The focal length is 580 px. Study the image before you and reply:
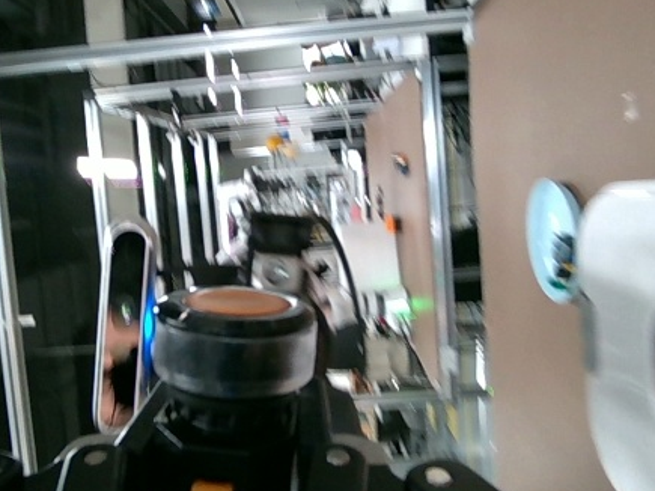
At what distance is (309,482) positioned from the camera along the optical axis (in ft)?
0.37

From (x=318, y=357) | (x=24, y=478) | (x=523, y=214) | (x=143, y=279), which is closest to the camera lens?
(x=24, y=478)

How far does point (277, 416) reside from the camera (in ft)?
0.42

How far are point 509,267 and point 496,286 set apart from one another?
0.400ft

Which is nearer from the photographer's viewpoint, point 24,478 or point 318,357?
point 24,478

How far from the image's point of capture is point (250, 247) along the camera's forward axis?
0.42 meters

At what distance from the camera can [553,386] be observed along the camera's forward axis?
1017mm

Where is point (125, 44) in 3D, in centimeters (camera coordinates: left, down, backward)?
(46.1, -45.9, -126.8)

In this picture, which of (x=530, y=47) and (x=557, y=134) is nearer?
(x=557, y=134)

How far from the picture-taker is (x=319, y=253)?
1.470ft

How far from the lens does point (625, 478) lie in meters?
0.43

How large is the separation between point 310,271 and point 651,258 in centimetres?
21.5

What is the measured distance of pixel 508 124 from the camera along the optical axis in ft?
3.62

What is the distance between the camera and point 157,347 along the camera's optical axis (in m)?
0.13

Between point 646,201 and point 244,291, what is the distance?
12.21 inches

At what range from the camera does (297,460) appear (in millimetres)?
130

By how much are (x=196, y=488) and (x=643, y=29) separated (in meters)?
0.69

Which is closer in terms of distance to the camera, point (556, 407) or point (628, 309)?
point (628, 309)

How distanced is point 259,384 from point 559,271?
81.8 cm

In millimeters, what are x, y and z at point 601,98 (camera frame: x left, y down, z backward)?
(-341, -184, -740)

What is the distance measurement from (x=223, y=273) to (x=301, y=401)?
25.7cm

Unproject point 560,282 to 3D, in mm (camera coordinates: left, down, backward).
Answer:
(-333, 51, -869)

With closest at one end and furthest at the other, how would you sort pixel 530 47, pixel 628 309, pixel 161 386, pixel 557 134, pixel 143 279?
pixel 161 386 → pixel 143 279 → pixel 628 309 → pixel 557 134 → pixel 530 47
